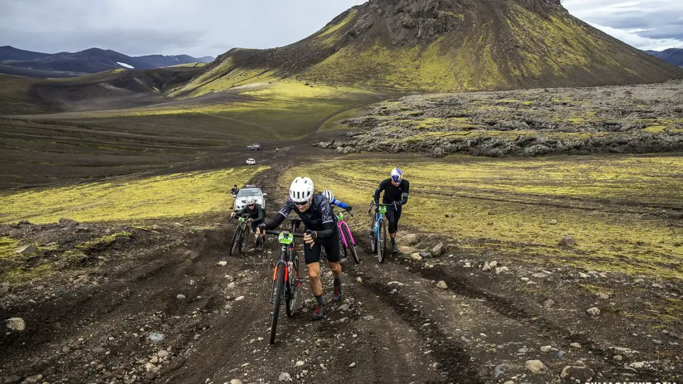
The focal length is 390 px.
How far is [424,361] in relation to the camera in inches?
277

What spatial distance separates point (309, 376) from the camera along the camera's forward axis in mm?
7000

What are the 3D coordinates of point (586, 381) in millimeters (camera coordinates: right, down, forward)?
(3716, 2877, 5887)

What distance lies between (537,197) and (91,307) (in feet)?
72.4

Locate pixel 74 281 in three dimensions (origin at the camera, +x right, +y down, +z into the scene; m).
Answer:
(-6.63, 2.23, 9.65)

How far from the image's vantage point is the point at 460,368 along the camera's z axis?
668 cm

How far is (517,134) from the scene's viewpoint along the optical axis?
52.0 m

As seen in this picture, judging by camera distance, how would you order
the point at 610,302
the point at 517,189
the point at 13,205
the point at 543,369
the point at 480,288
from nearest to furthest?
the point at 543,369, the point at 610,302, the point at 480,288, the point at 517,189, the point at 13,205

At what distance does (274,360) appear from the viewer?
7.52 meters

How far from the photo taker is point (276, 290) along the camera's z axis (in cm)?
834

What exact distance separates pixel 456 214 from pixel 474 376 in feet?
45.8

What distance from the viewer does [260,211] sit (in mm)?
15469

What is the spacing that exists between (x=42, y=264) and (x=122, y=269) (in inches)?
72.1

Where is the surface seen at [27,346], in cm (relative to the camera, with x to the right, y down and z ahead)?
(-607, 299, 751)

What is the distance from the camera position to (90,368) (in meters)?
7.42

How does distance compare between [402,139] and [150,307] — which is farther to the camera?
[402,139]

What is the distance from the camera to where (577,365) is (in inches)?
249

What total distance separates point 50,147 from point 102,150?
26.5ft

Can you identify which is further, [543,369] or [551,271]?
[551,271]

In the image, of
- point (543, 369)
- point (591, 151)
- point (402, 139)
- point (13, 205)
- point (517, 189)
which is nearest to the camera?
point (543, 369)

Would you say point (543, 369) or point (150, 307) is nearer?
point (543, 369)

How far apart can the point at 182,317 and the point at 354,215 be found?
12.1m

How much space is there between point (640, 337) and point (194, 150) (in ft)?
223
